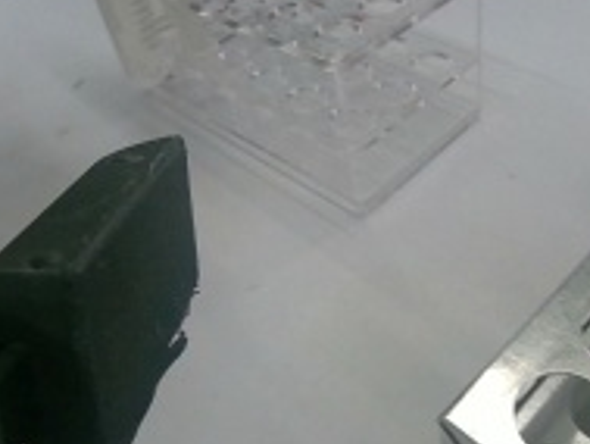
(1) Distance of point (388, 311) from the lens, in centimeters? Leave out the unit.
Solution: 23.7
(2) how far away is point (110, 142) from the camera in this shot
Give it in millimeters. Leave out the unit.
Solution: 334
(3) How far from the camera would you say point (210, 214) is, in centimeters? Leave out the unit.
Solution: 28.8
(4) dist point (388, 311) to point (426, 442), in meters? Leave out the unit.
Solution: 0.049
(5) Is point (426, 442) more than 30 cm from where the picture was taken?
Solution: No.
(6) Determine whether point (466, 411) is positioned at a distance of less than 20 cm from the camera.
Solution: Yes.
